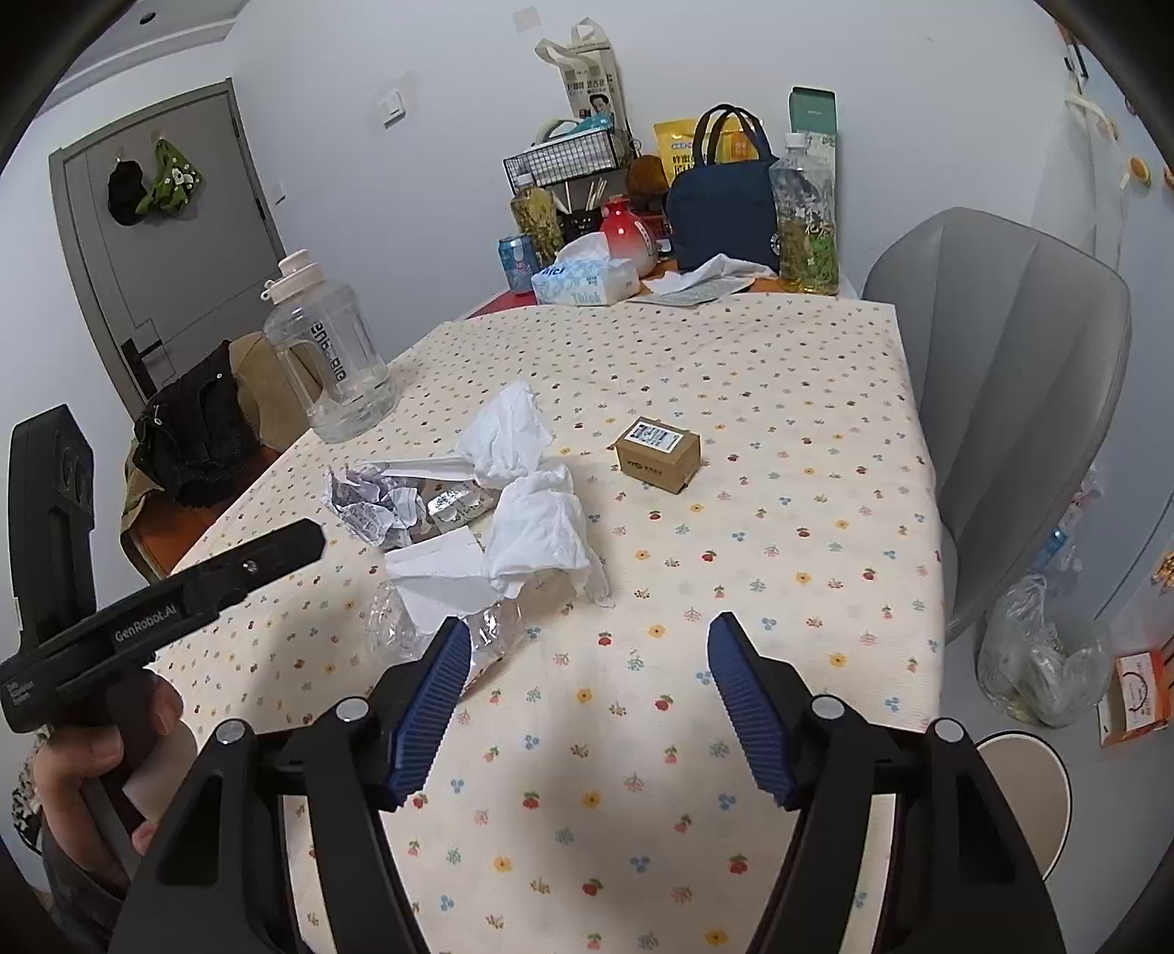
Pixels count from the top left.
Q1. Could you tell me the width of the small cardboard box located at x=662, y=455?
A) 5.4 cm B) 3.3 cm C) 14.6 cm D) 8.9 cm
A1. A) 5.4 cm

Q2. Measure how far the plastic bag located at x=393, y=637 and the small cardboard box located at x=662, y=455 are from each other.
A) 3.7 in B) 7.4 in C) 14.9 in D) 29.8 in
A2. B) 7.4 in

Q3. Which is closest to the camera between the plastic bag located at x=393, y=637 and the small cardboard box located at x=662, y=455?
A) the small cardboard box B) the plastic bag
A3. B) the plastic bag

